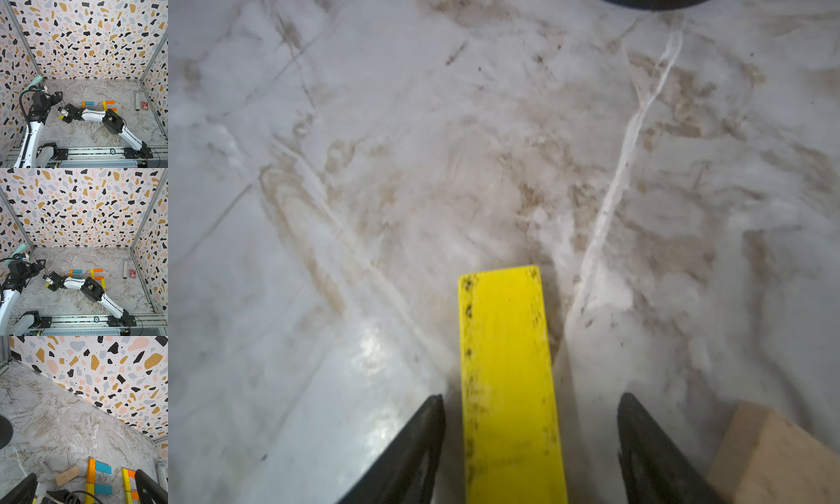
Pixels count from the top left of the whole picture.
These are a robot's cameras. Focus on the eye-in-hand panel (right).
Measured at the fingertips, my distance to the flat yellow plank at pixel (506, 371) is 1.7 cm.
